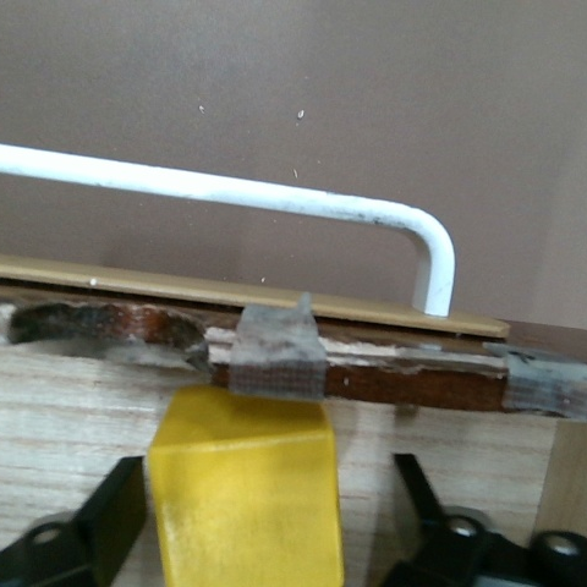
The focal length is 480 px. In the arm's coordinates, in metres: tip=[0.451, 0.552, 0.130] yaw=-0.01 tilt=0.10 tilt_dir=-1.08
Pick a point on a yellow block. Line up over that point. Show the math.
Yellow block: pixel (245, 494)
Spot straight below the gripper: (268, 467)
Error right in the picture ≈ -0.005 m
Error up in the picture ≈ 0.019 m, after correcting for the viewing angle (in raw pixels, the point is below the landing spot)
Picture right, in the arm's axes = (cos(yaw), sin(yaw)) = (cos(-0.01), sin(-0.01)) = (1.000, -0.010)
Picture up, in the arm's axes = (-sin(yaw), cos(yaw)) = (0.010, 1.000)
Move = error right · picture right + error up · picture up = -0.005 · (1.000, -0.010) + 0.019 · (0.010, 1.000) = (-0.005, 0.019) m
Goal = tip + move = (0.451, 0.552) + (-0.005, 0.019) = (0.446, 0.571) m
Length of the move = √((-0.005)² + 0.019²) = 0.01965 m
Lined up before moving (within 0.02 m)? 0.01965 < 0.02, so yes
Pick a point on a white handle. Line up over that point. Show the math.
White handle: pixel (201, 185)
Spot straight below the gripper: (268, 467)
Error right in the picture ≈ -0.016 m
Error up in the picture ≈ 0.096 m
Picture right, in the arm's axes = (cos(yaw), sin(yaw)) = (cos(-0.01), sin(-0.01)) = (1.000, -0.010)
Picture up, in the arm's axes = (-sin(yaw), cos(yaw)) = (0.010, 1.000)
Move = error right · picture right + error up · picture up = -0.016 · (1.000, -0.010) + 0.096 · (0.010, 1.000) = (-0.015, 0.096) m
Goal = tip + move = (0.451, 0.552) + (-0.015, 0.096) = (0.436, 0.648) m
Length of the move = √((-0.015)² + 0.096²) = 0.097 m
Lined up before moving (within 0.02 m)? 0.097 ≥ 0.02, so no
